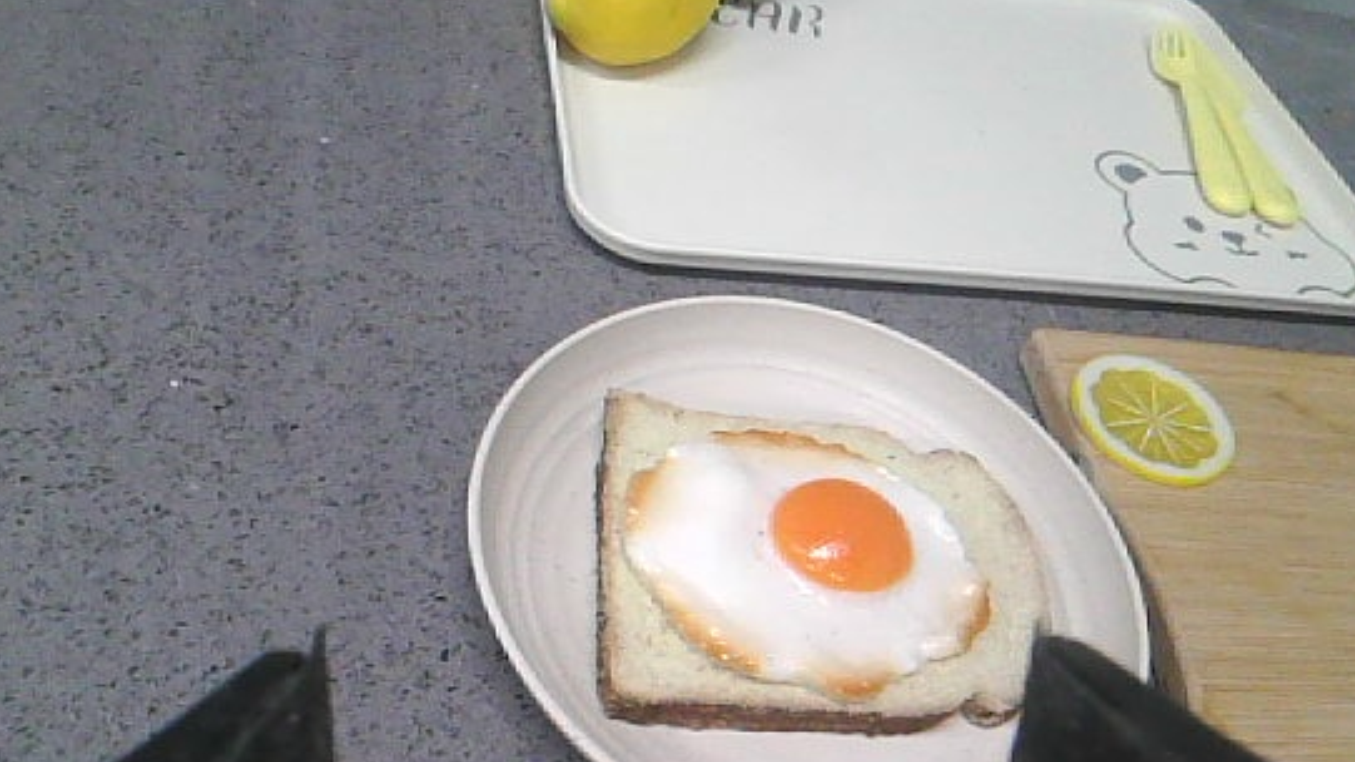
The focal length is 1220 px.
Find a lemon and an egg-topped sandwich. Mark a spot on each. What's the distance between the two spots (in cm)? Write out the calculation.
Lemon: pixel (1143, 409), depth: about 43.4 cm
Egg-topped sandwich: pixel (807, 577), depth: about 34.1 cm
Difference across the image: about 13.7 cm
Depth difference = 43.4 - 34.1 = 9.3 cm
Total distance = sqrt(difference across the image^2 + depth difference^2) = sqrt(13.7^2 + 9.3^2) = 16.6 cm
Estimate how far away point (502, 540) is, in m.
0.34
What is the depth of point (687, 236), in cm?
46.9
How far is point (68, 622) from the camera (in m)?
0.31
